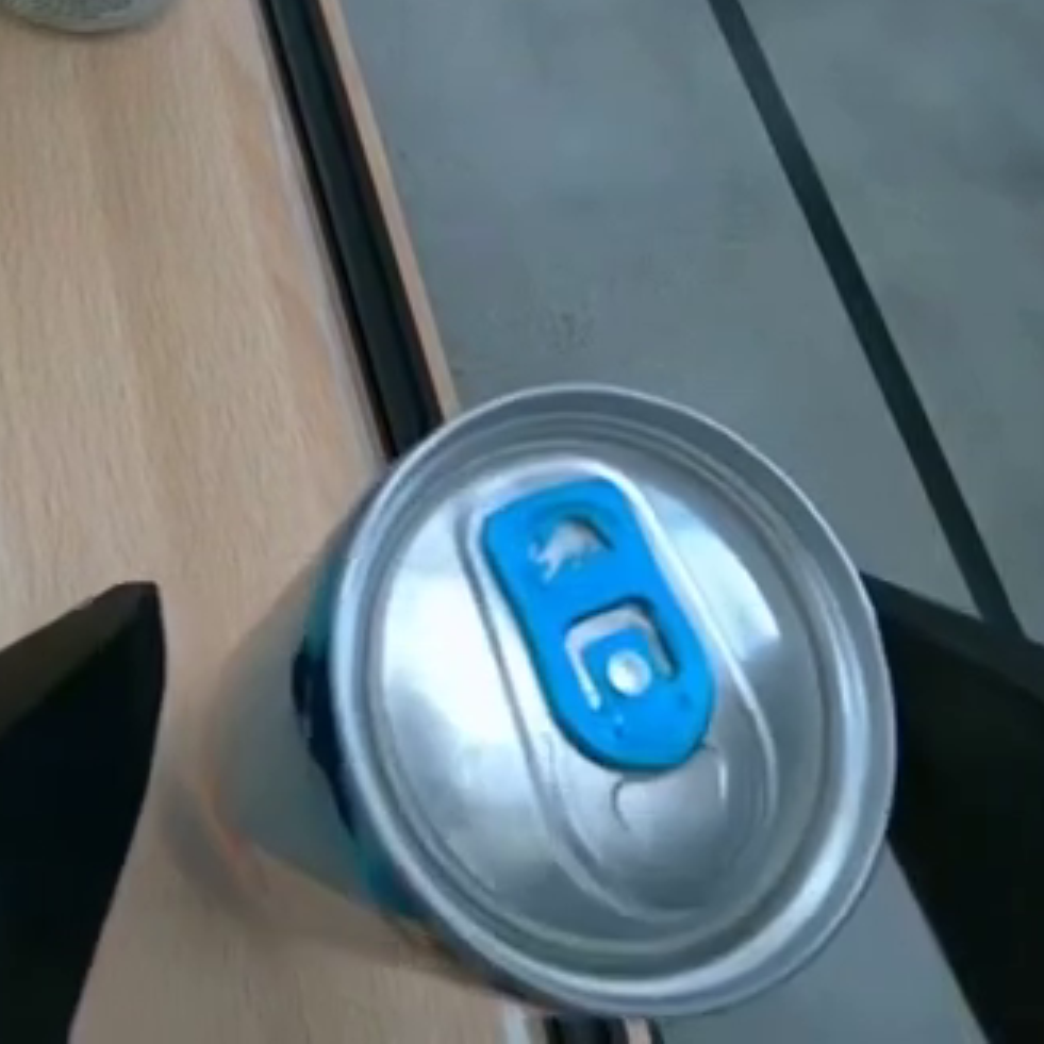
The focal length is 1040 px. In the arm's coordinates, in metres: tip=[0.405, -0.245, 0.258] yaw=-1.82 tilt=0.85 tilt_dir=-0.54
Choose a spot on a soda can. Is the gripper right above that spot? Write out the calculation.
Soda can: pixel (537, 777)
Spot straight below the gripper: (497, 641)
Gap right in the picture ~ -0.009 m (measured parallel to the ground, though from here the point appears right of the landing spot)
Gap up in the picture ~ -0.019 m
Picture right, in the arm's axes = (cos(yaw), sin(yaw)) = (cos(-1.82), sin(-1.82)) = (-0.247, -0.969)
Picture up, in the arm's axes = (-sin(yaw), cos(yaw)) = (0.969, -0.247)
Move = gap right * picture right + gap up * picture up = -0.009 * (-0.247, -0.969) + (-0.019) * (0.969, -0.247) = (-0.016, 0.013) m
New position = tip + move = (0.405, -0.245) + (-0.016, 0.013) = (0.389, -0.232) m
Length of the move = sqrt((-0.016)**2 + 0.013**2) = 0.021 m
Lined up (within 0.02 m)? 0.021 >= 0.02, so no
